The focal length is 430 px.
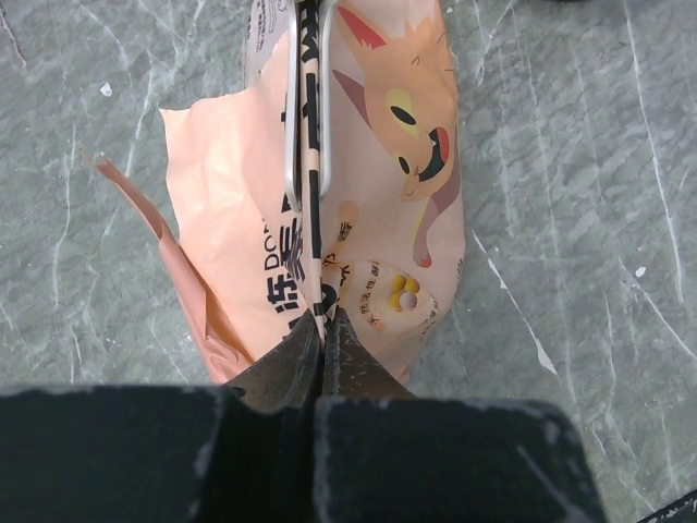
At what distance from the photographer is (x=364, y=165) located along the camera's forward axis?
155 mm

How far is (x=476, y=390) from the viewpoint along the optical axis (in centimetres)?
27.9

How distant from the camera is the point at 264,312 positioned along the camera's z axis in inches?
6.15

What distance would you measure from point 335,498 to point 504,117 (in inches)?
12.36

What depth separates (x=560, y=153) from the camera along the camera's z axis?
0.293m

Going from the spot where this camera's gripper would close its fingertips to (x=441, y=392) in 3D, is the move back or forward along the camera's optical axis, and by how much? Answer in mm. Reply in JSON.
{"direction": "forward", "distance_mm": 130}

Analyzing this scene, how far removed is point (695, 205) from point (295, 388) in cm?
32.8

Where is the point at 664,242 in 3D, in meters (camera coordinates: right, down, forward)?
(0.214, -0.015, 0.284)

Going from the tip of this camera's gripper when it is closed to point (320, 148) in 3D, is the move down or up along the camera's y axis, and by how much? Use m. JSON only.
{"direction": "up", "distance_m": 0.053}

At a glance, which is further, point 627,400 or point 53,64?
point 53,64

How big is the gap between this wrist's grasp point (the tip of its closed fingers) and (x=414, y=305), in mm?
43

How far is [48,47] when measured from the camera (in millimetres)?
316

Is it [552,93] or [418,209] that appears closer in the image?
[418,209]

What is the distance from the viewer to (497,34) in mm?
304

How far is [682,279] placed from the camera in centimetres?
28.1

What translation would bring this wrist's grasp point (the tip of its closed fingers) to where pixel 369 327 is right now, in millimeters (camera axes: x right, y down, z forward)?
(14, 6, 12)

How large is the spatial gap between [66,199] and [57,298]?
0.230 ft

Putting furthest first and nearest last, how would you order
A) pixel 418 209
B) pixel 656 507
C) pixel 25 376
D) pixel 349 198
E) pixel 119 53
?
pixel 119 53 → pixel 25 376 → pixel 656 507 → pixel 418 209 → pixel 349 198

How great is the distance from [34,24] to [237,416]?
0.408m

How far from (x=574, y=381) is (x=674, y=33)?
255 mm

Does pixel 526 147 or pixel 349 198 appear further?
pixel 526 147

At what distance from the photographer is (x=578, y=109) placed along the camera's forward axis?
29.6cm

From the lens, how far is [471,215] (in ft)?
0.954

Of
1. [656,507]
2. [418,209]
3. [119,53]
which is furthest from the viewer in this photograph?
[119,53]

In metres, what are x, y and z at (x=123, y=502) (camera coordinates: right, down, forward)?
(-0.015, 0.016, 0.029)

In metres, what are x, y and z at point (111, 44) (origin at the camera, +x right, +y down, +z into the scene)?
(-0.176, -0.164, 0.315)

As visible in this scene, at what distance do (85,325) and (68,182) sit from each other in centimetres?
10.4
